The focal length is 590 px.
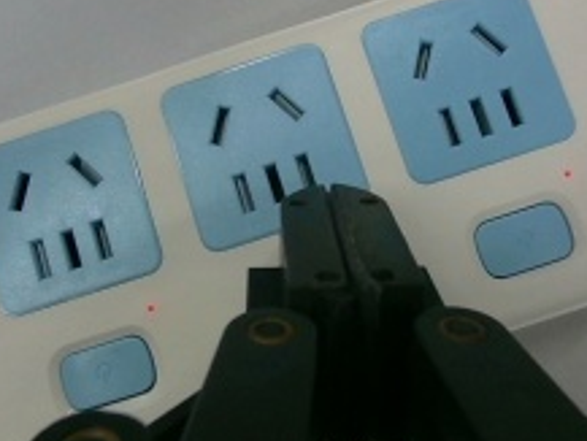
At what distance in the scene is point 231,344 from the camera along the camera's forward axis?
0.219 feet

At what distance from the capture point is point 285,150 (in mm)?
114

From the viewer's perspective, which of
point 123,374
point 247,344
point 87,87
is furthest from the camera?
point 87,87

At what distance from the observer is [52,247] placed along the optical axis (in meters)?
0.114

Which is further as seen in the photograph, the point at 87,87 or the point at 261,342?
the point at 87,87

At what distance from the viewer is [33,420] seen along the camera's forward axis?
0.369 ft

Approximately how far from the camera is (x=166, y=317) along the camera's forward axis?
0.371 ft

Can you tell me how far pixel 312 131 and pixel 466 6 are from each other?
4.0 centimetres

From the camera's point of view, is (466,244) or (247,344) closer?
(247,344)

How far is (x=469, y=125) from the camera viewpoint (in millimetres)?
114

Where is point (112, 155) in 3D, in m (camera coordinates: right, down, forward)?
(-0.036, -0.013, 0.115)

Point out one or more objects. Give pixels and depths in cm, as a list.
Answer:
- power strip (250, 212): 11.4 cm

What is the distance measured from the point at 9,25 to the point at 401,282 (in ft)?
0.425

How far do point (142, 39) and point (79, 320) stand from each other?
7.4 cm

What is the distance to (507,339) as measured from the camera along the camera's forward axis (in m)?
0.067

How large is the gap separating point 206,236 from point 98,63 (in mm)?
64

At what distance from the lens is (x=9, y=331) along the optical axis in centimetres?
11.3

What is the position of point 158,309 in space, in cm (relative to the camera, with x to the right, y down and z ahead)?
(-2.6, 1.7, 11.3)
